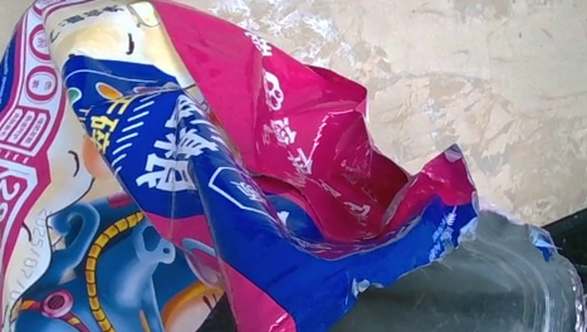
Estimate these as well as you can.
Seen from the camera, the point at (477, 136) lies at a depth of 525 millimetres.
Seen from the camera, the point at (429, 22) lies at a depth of 509 millimetres.
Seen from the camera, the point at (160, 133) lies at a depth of 163 millimetres.
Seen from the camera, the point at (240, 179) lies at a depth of 130 millimetres.
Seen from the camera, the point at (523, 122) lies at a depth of 548 millimetres.
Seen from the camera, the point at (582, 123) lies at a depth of 579 millimetres.
